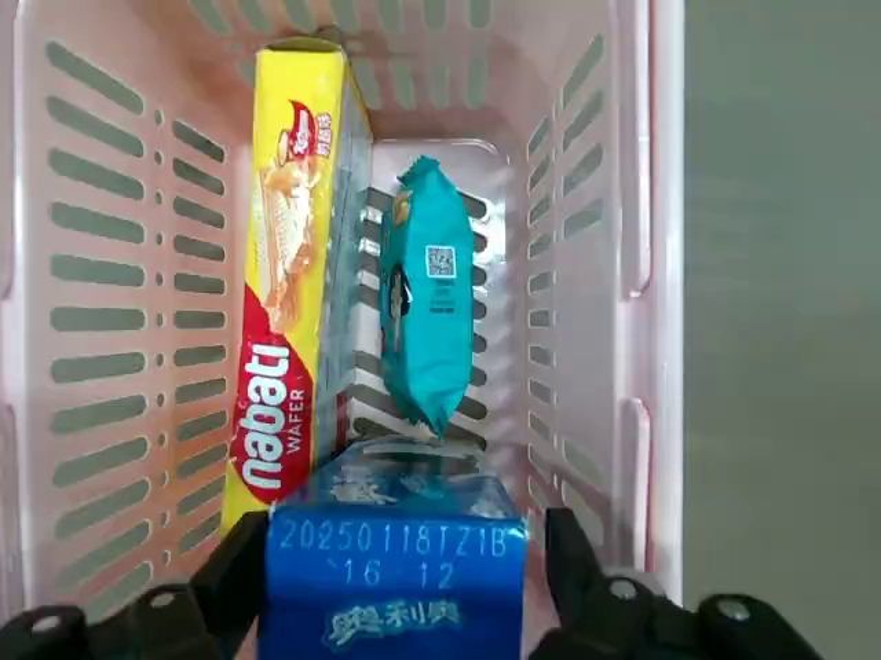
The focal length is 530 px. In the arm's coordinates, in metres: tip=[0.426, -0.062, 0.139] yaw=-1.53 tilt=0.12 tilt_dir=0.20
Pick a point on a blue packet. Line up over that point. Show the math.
Blue packet: pixel (397, 572)
Spot straight below the gripper: (413, 518)
Offset right in the image ≈ -0.001 m
Offset up in the image ≈ 0.001 m
Image right, in the arm's axes = (cos(yaw), sin(yaw)) = (cos(-1.53), sin(-1.53)) = (0.041, -0.999)
Image up, in the arm's axes = (-sin(yaw), cos(yaw)) = (0.999, 0.041)
Move = offset right * image right + offset up * image up = -0.001 * (0.041, -0.999) + 0.001 * (0.999, 0.041) = (0.001, 0.001) m
Goal = tip + move = (0.426, -0.062) + (0.001, 0.001) = (0.427, -0.061) m
Distance to move = sqrt(0.001^2 + 0.001^2) = 0.001 m
Lined up to begin with (within 0.02 m)? 0.001 < 0.02, so yes
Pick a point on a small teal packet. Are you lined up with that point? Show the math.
Small teal packet: pixel (427, 308)
Spot straight below the gripper: (413, 518)
Offset right in the image ≈ 0.001 m
Offset up in the image ≈ 0.065 m
Image right, in the arm's axes = (cos(yaw), sin(yaw)) = (cos(-1.53), sin(-1.53)) = (0.041, -0.999)
Image up, in the arm's axes = (-sin(yaw), cos(yaw)) = (0.999, 0.041)
Move = offset right * image right + offset up * image up = 0.001 * (0.041, -0.999) + 0.065 * (0.999, 0.041) = (0.065, 0.002) m
Goal = tip + move = (0.426, -0.062) + (0.065, 0.002) = (0.491, -0.060) m
Distance to move = sqrt(0.065^2 + 0.002^2) = 0.065 m
Lined up (within 0.02 m)? 0.065 >= 0.02, so no
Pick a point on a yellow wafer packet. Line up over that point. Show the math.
Yellow wafer packet: pixel (295, 275)
Spot straight below the gripper: (413, 518)
Offset right in the image ≈ -0.045 m
Offset up in the image ≈ 0.076 m
Image right, in the arm's axes = (cos(yaw), sin(yaw)) = (cos(-1.53), sin(-1.53)) = (0.041, -0.999)
Image up, in the arm's axes = (-sin(yaw), cos(yaw)) = (0.999, 0.041)
Move = offset right * image right + offset up * image up = -0.045 * (0.041, -0.999) + 0.076 * (0.999, 0.041) = (0.074, 0.048) m
Goal = tip + move = (0.426, -0.062) + (0.074, 0.048) = (0.500, -0.014) m
Distance to move = sqrt(0.074^2 + 0.048^2) = 0.088 m
Lined up to begin with (within 0.02 m)? 0.088 >= 0.02, so no
